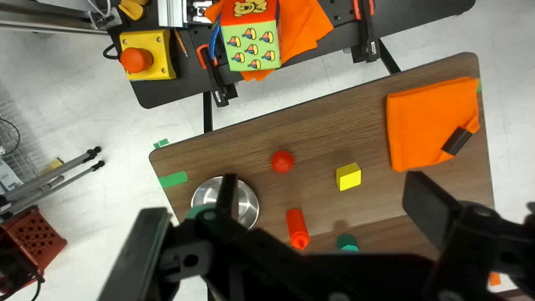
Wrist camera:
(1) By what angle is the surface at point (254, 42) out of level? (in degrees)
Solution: 34 deg
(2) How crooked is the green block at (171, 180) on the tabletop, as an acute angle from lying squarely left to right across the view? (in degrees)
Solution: 16 deg
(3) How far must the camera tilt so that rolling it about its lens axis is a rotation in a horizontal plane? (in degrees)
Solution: 21 deg
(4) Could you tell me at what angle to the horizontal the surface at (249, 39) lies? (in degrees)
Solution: 36 deg
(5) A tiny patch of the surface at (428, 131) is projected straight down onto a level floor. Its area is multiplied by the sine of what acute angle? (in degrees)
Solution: 89 deg
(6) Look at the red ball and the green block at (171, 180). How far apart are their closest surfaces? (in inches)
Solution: 7.2 inches
